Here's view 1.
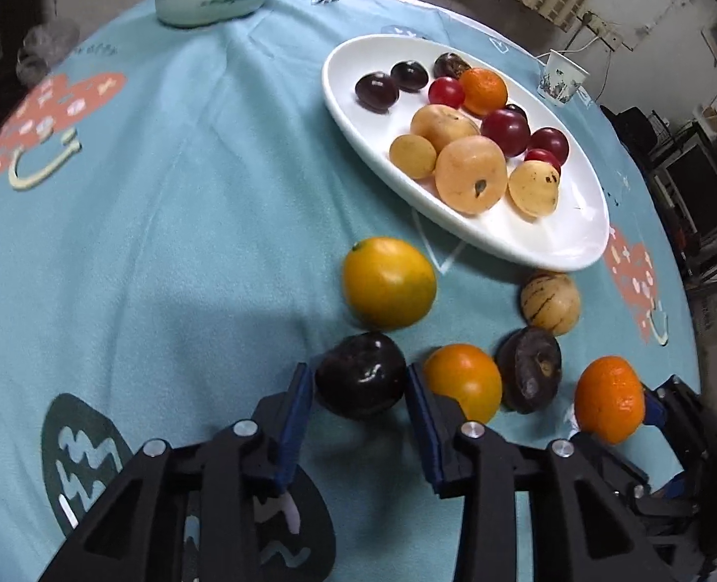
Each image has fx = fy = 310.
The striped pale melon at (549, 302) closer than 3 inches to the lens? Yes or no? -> No
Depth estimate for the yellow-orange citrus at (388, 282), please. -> 4.7 inches
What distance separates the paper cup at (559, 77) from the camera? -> 11.9 inches
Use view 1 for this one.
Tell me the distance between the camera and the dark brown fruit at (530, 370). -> 5.3 inches
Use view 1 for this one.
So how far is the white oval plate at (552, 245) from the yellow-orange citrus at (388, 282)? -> 5.8 inches
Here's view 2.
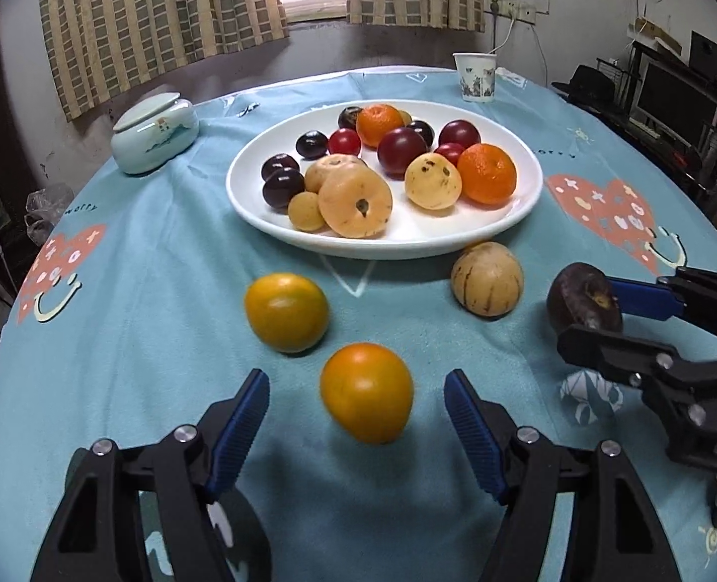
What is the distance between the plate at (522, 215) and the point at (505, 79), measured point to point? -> 22.2 inches
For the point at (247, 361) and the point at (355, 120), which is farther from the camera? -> The point at (355, 120)
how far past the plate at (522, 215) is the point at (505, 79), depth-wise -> 12.9 inches
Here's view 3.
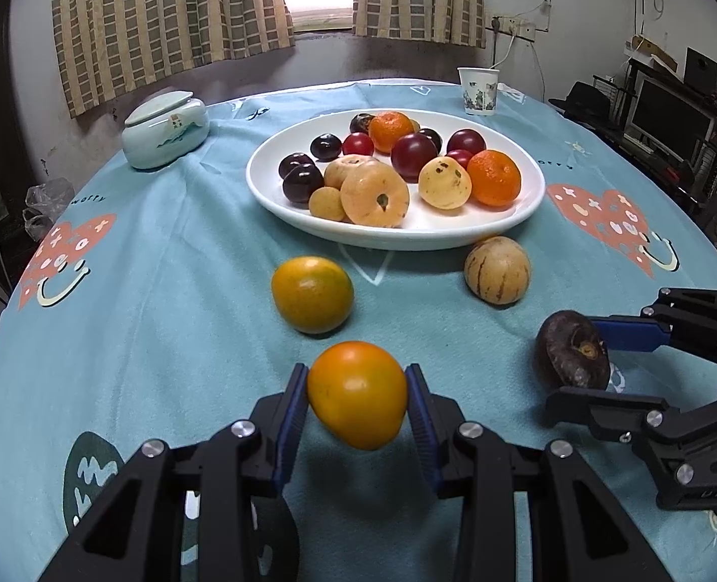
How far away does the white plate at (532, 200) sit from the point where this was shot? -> 7.4 inches
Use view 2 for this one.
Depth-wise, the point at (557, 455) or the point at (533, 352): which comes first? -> The point at (557, 455)
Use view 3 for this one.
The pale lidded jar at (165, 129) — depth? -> 11.7 inches
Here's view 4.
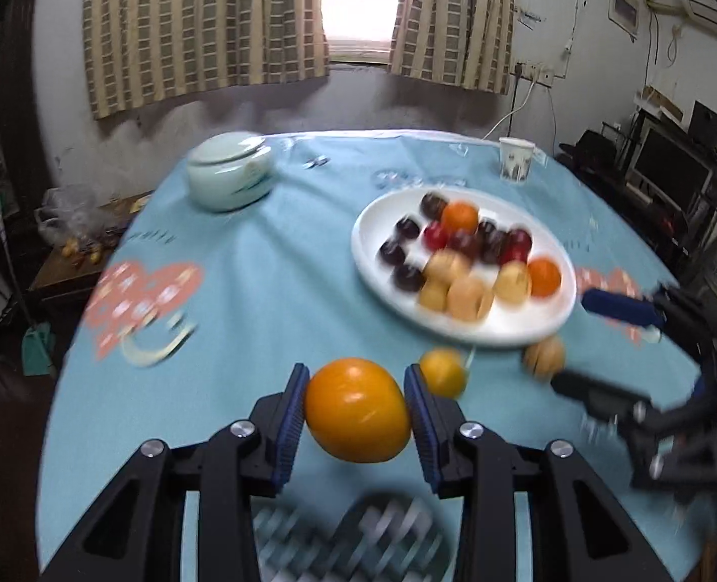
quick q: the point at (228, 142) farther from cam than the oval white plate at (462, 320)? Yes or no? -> Yes
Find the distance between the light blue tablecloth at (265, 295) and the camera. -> 11.3 inches
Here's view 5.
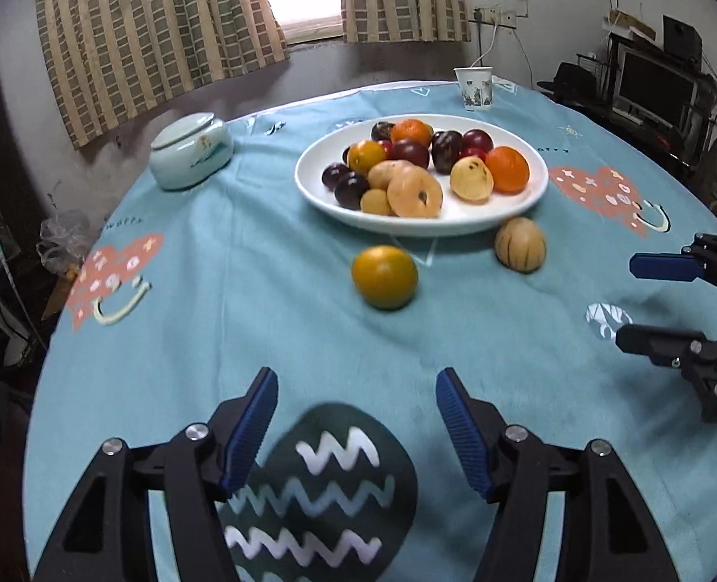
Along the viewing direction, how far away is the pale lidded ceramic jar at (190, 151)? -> 13.6 inches
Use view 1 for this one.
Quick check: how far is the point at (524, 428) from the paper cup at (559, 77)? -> 18.7 inches
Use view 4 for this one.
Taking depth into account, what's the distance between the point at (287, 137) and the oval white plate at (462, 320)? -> 21.4 inches
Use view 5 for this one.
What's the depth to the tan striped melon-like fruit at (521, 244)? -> 7.6 inches
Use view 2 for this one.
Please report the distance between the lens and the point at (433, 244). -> 5.9 inches
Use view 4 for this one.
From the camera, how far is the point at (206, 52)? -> 25.3 inches
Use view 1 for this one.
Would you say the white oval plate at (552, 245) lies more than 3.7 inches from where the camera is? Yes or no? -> Yes
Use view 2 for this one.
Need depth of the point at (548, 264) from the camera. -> 7.1 inches
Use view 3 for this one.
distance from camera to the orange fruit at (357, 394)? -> 3.9 inches
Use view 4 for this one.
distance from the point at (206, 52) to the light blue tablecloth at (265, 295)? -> 35.2 inches
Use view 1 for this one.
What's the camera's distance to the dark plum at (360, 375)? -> 4.2 inches
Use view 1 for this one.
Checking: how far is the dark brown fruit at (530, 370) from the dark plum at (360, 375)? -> 3.5 inches
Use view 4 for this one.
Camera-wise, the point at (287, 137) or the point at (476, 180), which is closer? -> The point at (476, 180)
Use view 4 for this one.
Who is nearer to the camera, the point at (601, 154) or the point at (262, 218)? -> The point at (262, 218)
